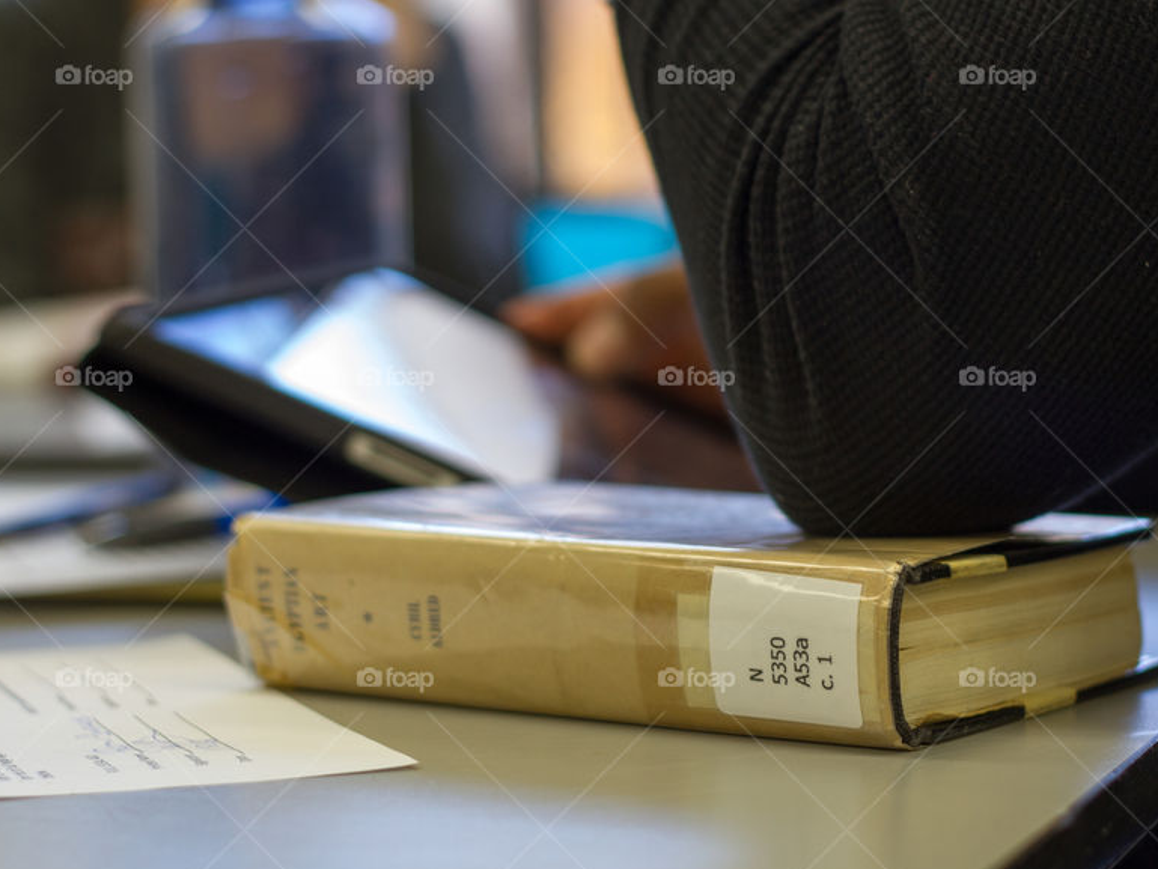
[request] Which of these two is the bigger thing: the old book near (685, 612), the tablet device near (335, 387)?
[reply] old book
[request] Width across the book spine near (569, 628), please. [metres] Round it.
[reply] 0.05
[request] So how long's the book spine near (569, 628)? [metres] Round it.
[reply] 0.21
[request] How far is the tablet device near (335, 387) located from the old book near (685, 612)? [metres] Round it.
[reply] 0.29
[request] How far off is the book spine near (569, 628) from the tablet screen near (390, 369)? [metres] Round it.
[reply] 0.31
